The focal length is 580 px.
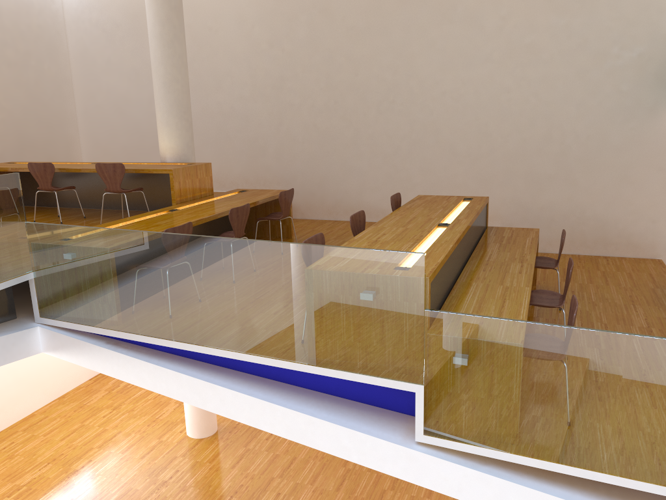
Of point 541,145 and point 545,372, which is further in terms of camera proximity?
point 541,145

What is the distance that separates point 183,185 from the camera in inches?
250

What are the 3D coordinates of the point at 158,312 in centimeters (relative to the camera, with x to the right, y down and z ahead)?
(-122, 44, 404)

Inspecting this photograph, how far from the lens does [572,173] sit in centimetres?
710

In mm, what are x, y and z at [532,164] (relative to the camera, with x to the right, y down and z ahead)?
(2509, -1073, 7237)

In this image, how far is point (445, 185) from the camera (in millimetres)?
7684

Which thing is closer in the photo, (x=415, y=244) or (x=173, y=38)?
(x=415, y=244)

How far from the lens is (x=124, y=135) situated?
9.32 metres

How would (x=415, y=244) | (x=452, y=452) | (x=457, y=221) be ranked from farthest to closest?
(x=457, y=221) → (x=415, y=244) → (x=452, y=452)

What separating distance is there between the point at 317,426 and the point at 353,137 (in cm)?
514

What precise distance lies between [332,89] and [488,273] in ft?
14.5

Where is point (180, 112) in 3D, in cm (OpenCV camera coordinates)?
(-184, -166, 696)

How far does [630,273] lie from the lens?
6432 mm

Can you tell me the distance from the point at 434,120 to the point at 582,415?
526 centimetres

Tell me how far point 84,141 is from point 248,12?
3662 millimetres

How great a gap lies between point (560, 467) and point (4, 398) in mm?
8299

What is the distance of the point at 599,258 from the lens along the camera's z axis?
707 cm

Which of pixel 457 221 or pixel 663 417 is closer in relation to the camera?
pixel 663 417

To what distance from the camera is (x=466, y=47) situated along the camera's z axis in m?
7.20

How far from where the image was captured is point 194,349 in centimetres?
396

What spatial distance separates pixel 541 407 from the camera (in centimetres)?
302

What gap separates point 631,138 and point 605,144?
275 millimetres

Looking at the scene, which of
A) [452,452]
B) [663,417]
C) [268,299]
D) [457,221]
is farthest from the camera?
[457,221]
